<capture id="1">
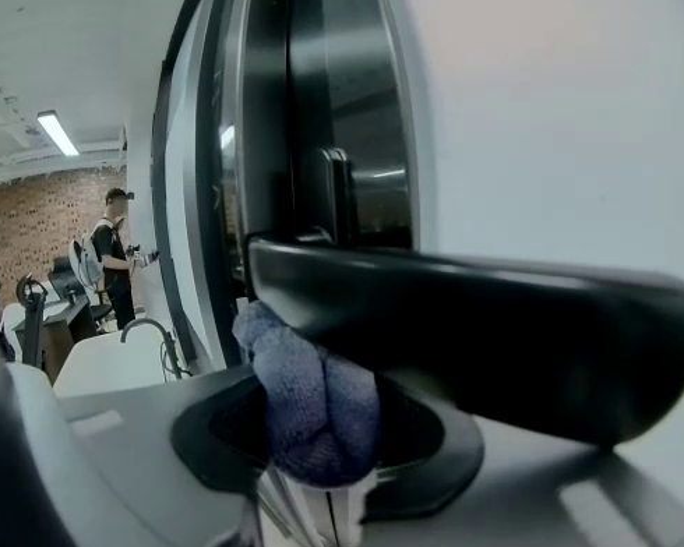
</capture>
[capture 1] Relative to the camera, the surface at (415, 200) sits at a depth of 8 centimetres.
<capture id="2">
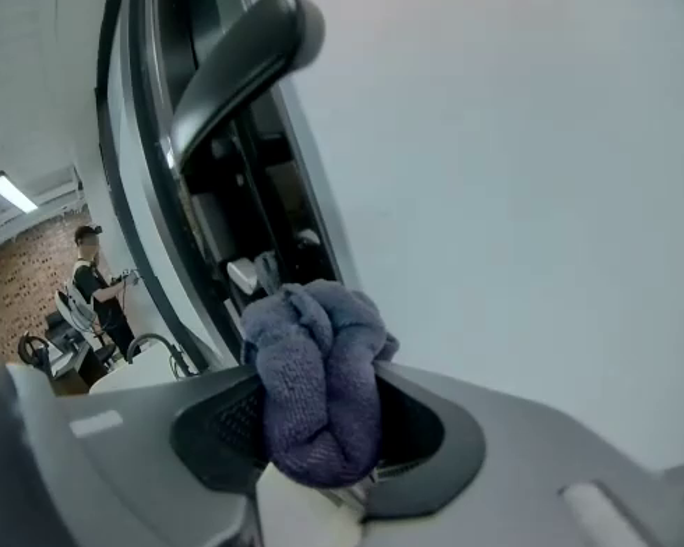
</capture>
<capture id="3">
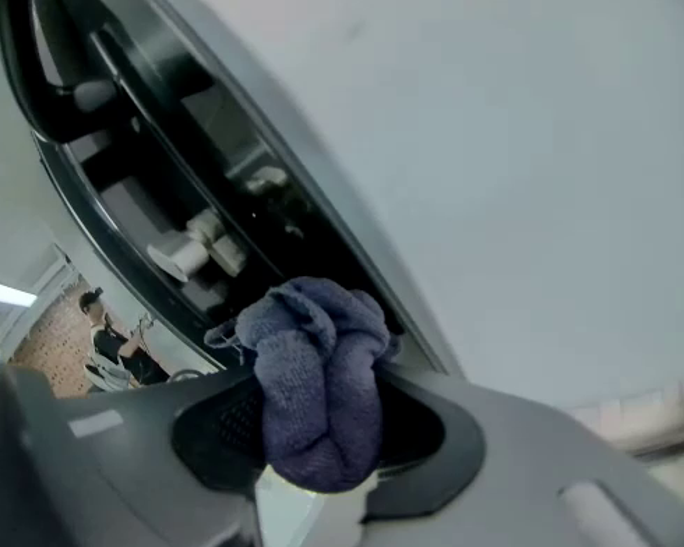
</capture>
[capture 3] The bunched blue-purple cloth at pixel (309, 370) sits 8 centimetres from the camera.
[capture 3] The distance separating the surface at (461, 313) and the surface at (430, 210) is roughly 6 centimetres.
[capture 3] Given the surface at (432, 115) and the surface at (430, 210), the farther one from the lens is the surface at (430, 210).
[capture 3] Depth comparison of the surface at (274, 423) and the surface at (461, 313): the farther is the surface at (461, 313).
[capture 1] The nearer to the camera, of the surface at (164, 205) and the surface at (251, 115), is the surface at (251, 115).
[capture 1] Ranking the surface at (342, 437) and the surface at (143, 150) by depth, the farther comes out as the surface at (143, 150).
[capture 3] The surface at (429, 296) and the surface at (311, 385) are 7 centimetres apart.
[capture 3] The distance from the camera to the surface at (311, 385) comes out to 8 centimetres.
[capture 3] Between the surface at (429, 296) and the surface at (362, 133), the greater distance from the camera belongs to the surface at (429, 296).
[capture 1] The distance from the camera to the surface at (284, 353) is 8 centimetres.
